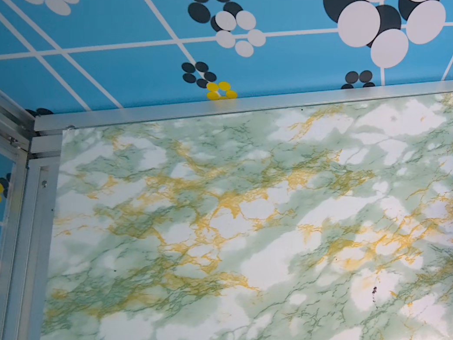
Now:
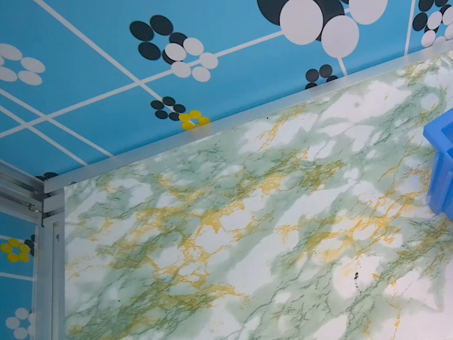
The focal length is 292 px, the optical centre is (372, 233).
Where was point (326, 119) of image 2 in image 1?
[361, 125]
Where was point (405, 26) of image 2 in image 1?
[450, 54]
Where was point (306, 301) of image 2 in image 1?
[322, 306]
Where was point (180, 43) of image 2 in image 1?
[234, 14]
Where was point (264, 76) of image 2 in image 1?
[306, 67]
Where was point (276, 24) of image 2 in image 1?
[334, 20]
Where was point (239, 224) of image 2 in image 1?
[260, 213]
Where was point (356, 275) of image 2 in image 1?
[375, 290]
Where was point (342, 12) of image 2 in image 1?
[398, 26]
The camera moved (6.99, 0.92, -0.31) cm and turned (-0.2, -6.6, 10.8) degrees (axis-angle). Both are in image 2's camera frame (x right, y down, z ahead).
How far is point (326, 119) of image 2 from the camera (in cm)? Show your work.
Same point in image 1: (361, 125)
Lens distortion: small, but non-square pixels can throw off triangulation
Estimated depth ≈ 40.3 cm
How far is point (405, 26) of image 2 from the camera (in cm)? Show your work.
Same point in image 1: (450, 54)
Lens distortion: small, but non-square pixels can throw off triangulation
Estimated depth ≈ 43.1 cm
